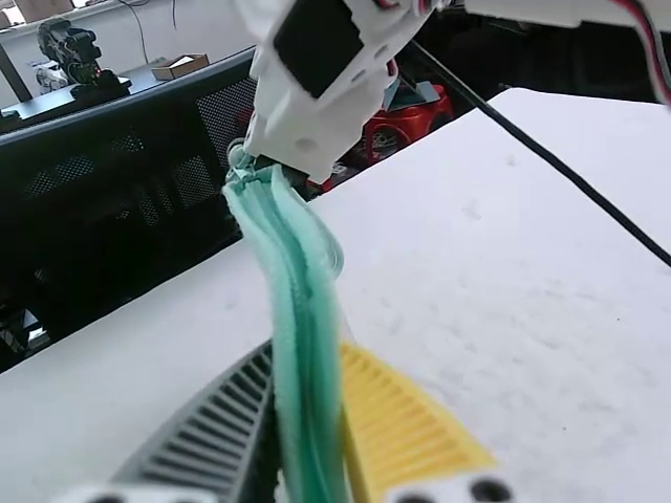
1. Tell me the distance from the viewpoint to point (9, 124). Report lengths in cm.
I'd say 103.8 cm.
2. Tell me the distance from the viewpoint to point (198, 347). Report lengths in cm.
I'd say 42.0 cm.
3. Tell me the distance from the viewpoint to point (47, 90). Report lengths in cm.
I'd say 134.1 cm.
4. Tell me the distance from the viewpoint to point (440, 286). Report lengths in cm.
I'd say 40.6 cm.
5. Tell me the distance from the viewpoint to point (515, 256). Report lengths in cm.
I'd say 41.3 cm.
6. Tell me the distance from the viewpoint to point (383, 314). Report lengths in cm.
I'd say 39.5 cm.
